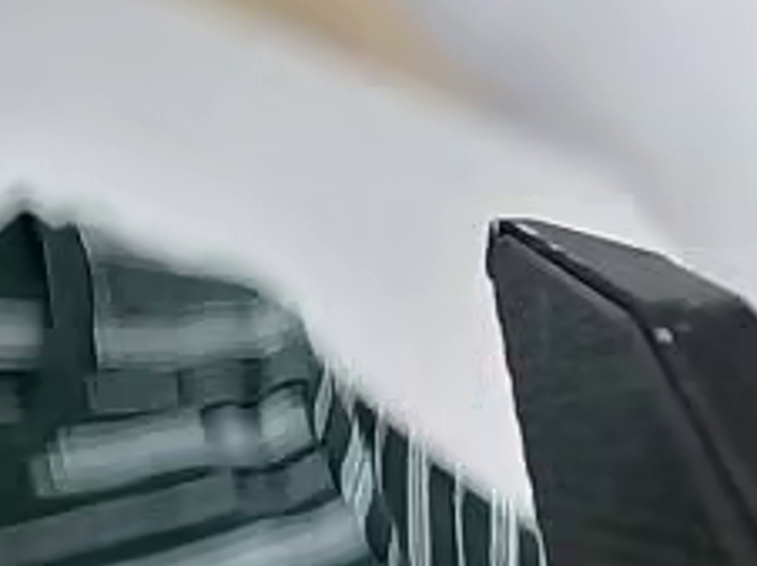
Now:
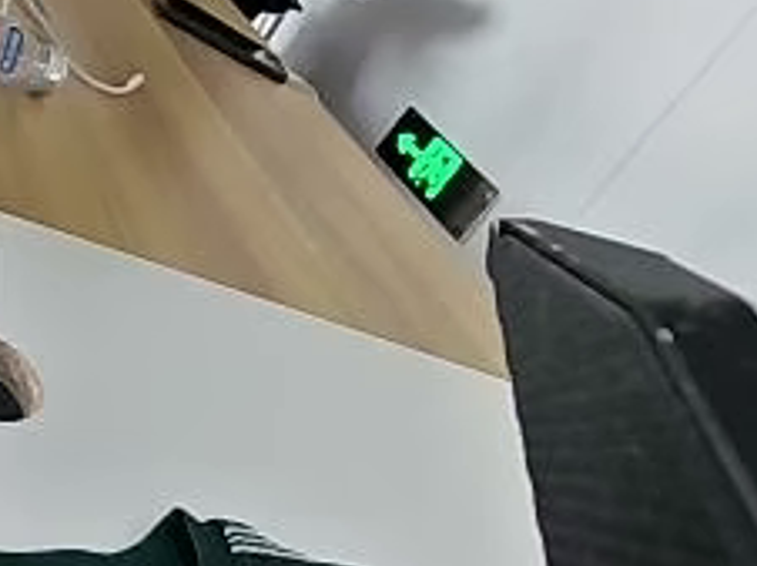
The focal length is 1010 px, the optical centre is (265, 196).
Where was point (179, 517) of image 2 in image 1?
[29, 221]
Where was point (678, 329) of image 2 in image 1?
on the gripper
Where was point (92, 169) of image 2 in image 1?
out of view
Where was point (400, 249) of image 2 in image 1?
out of view
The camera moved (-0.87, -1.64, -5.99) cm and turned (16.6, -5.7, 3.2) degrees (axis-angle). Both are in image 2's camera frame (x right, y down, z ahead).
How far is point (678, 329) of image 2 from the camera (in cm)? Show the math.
Same point in image 1: it moves with the camera, so can't triangulate
Estimated depth ~ 7.0 cm
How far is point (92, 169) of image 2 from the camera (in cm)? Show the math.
Same point in image 1: out of view, so can't triangulate
Estimated depth ~ 58.3 cm
